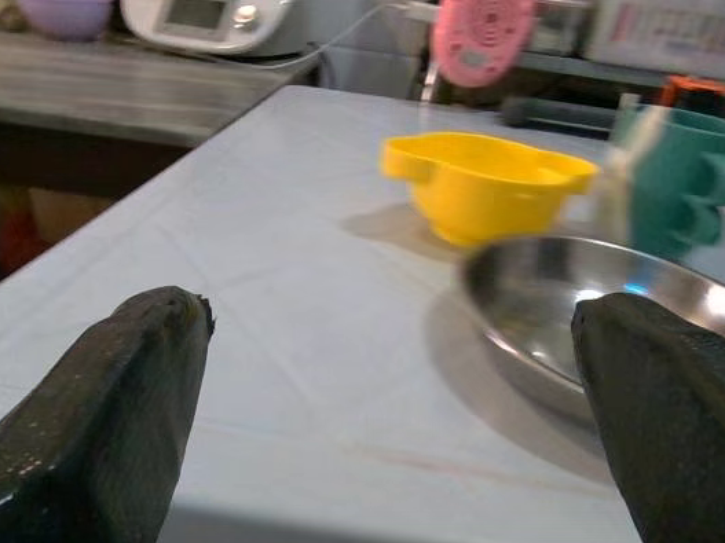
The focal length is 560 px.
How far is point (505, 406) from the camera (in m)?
0.235
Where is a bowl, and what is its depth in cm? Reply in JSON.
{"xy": [482, 189], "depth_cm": 32.2}
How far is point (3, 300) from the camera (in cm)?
25.3
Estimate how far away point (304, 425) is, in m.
0.210
